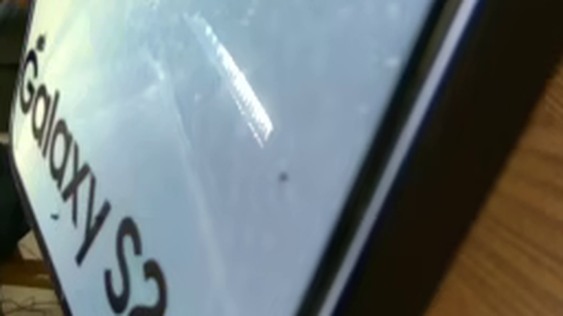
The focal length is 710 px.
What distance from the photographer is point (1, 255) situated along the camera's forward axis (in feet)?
5.956

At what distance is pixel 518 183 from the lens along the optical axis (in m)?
0.375

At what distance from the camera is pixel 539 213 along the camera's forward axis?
0.365 meters

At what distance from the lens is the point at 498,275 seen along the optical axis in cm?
37.8
